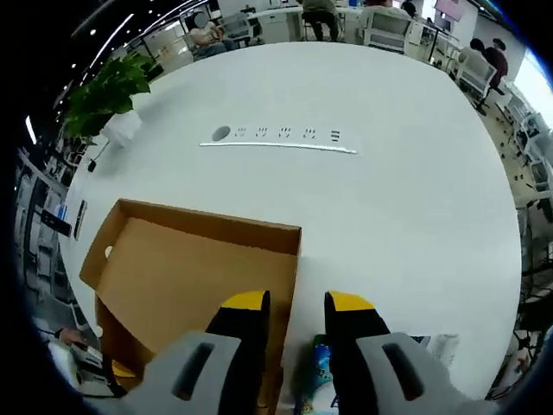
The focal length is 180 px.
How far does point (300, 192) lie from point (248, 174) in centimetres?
8.5

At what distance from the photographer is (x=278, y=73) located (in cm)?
38.2

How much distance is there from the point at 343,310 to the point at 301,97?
0.374 m

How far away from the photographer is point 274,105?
12.69 inches

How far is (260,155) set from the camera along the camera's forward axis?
0.276m

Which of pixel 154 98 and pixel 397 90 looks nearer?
pixel 397 90

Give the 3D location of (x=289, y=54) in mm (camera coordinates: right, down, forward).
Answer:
(0, -521, 440)

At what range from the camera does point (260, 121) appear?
0.308m

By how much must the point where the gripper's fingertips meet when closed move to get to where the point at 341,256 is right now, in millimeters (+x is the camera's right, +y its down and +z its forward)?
(51, -1, 77)

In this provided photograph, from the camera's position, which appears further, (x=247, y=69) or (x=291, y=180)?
(x=247, y=69)

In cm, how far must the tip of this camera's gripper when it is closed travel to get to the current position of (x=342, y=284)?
8.8

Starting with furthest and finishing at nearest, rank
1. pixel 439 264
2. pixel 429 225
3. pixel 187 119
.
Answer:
pixel 187 119 → pixel 429 225 → pixel 439 264

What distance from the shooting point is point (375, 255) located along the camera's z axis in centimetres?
19.9

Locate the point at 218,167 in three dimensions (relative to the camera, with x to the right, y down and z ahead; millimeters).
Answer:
(-117, -72, 281)

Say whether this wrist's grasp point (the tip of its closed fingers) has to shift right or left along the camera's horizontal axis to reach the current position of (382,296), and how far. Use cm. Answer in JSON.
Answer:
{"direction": "right", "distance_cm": 10.0}

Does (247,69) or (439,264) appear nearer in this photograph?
(439,264)

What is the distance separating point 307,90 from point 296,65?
0.527ft

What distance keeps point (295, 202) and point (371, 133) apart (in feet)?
0.591

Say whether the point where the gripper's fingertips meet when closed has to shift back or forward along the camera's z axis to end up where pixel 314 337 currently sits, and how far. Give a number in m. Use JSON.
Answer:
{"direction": "forward", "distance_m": 0.045}

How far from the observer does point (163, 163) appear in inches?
12.30

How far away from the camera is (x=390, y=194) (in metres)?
0.224

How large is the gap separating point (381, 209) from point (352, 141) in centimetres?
12.0

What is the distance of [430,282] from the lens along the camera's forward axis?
171mm

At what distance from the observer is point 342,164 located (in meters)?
0.251

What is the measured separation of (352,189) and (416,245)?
117 millimetres

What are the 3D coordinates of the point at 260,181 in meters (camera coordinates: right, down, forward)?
(-0.041, -0.041, 0.258)

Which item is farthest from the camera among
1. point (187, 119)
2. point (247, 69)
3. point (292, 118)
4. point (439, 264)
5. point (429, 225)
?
point (247, 69)
